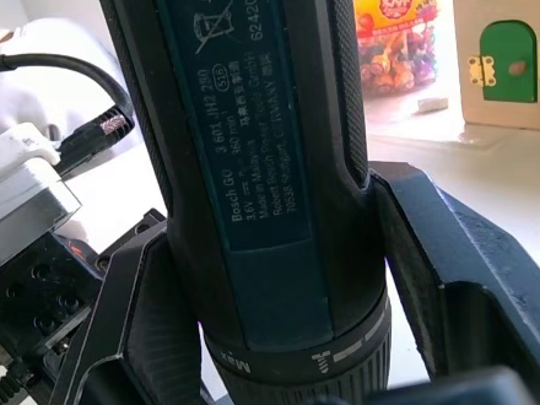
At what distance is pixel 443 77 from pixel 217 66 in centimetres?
56.9

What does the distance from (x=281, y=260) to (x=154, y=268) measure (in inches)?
0.81

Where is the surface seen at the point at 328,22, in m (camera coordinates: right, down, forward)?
(0.007, -0.023, 0.062)

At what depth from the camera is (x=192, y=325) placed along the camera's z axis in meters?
0.085

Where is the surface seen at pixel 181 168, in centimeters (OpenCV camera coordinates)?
(-1.3, -0.5, 6.7)

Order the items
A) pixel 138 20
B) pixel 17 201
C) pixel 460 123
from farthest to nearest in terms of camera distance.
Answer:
pixel 460 123 > pixel 17 201 > pixel 138 20

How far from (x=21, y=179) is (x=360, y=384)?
102mm

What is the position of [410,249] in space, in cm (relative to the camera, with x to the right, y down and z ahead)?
(1.9, 0.6, 6.6)

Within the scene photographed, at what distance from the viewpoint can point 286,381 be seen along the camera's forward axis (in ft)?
0.274

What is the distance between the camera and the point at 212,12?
58 mm

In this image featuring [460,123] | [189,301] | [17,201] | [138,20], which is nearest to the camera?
[138,20]

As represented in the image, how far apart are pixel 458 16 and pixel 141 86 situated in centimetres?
44.0

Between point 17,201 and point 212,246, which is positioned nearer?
point 212,246

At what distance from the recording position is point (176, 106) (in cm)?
6.2

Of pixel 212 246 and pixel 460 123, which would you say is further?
pixel 460 123

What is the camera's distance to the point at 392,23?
1.756ft

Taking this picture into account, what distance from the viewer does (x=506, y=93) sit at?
43.5cm

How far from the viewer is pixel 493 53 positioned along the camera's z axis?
425mm

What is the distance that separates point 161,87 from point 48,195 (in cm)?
8.6

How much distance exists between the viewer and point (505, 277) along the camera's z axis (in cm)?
6.0

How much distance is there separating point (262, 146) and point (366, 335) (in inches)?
1.60

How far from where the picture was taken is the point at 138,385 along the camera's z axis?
0.062 m

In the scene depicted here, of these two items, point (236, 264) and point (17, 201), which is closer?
point (236, 264)
